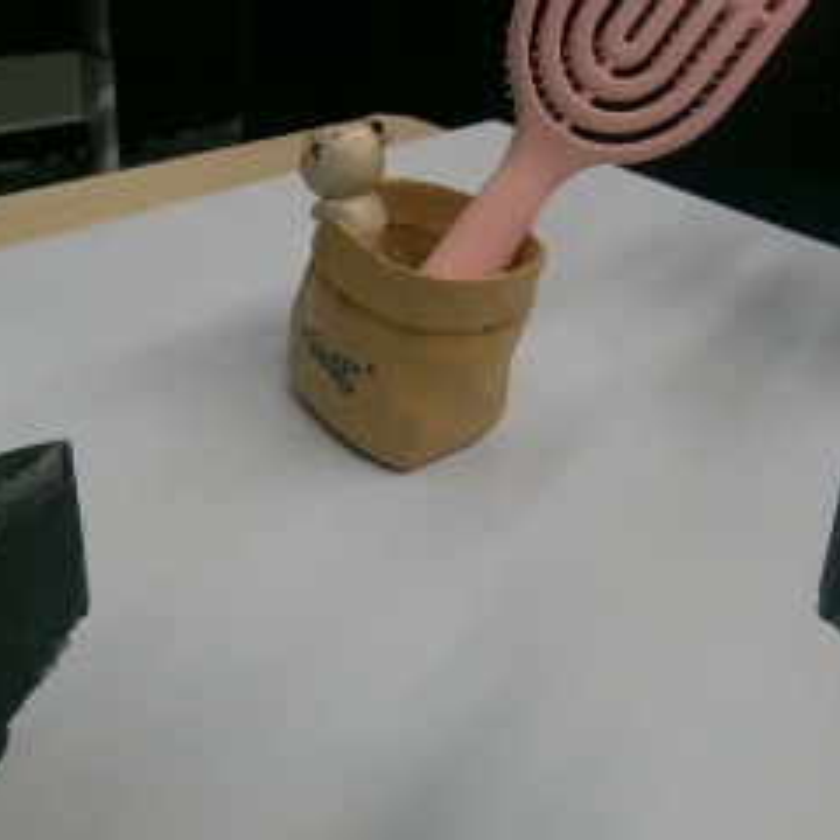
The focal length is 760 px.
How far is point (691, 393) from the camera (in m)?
0.344
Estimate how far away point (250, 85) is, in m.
1.632
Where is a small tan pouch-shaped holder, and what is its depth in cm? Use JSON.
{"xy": [404, 341], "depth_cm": 23.8}
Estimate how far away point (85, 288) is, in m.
0.336
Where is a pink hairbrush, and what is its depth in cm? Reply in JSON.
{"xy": [628, 57], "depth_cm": 22.8}
